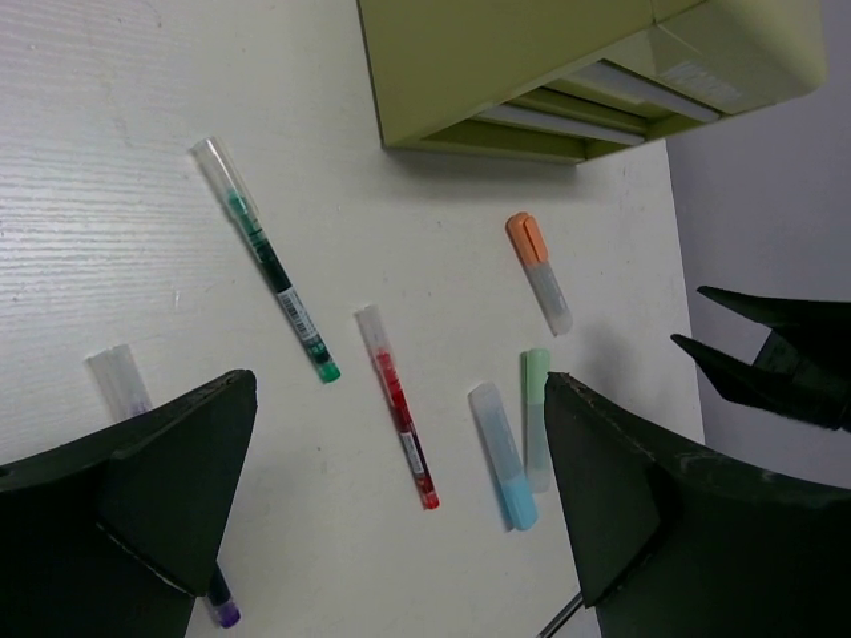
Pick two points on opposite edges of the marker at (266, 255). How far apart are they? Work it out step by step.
Real size: about 14.0 cm
Edges: (203, 141), (335, 380)
Size in the image = sqrt((335 - 203)^2 + (380 - 141)^2) = 273 px
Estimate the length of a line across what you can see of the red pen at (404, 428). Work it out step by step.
Real size: about 13.8 cm
Edges: (365, 309), (431, 508)
Size in the image = sqrt((431 - 365)^2 + (508 - 309)^2) = 210 px
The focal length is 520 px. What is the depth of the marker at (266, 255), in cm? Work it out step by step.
Distance = focal length * real size / size in the image = 520 * 14.0 / 273 = 26.7 cm
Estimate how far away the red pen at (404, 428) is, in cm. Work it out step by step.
Distance = focal length * real size / size in the image = 520 * 13.8 / 210 = 34.2 cm
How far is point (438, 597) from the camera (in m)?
0.350
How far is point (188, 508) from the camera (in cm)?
10.7
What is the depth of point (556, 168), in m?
0.506
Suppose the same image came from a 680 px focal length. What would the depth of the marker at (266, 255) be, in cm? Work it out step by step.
Distance = focal length * real size / size in the image = 680 * 14.0 / 273 = 34.9 cm
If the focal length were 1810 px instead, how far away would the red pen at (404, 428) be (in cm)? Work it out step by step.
Distance = focal length * real size / size in the image = 1810 * 13.8 / 210 = 118.9 cm
